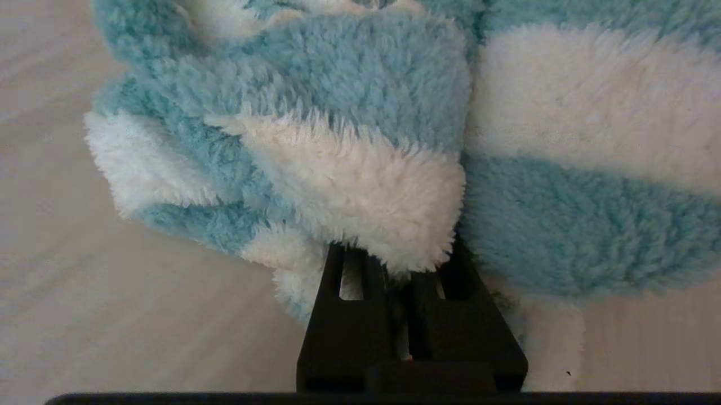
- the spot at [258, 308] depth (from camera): 0.115 meters
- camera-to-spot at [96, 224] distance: 0.112 meters
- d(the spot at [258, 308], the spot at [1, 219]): 0.079 meters
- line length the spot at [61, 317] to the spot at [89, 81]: 0.083 meters
